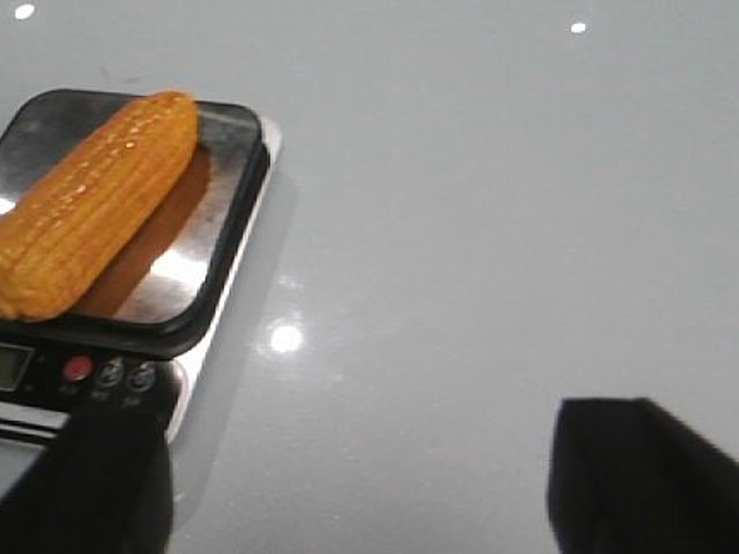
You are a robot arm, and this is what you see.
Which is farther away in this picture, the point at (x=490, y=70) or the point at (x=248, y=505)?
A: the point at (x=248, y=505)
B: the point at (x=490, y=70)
B
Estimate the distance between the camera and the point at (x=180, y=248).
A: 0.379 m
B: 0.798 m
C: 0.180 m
A
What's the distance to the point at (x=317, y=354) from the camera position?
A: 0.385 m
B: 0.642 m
A
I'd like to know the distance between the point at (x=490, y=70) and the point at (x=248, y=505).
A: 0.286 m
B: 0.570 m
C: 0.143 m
A
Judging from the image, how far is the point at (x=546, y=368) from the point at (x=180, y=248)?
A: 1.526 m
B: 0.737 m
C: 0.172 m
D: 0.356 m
C
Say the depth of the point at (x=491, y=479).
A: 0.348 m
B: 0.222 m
A
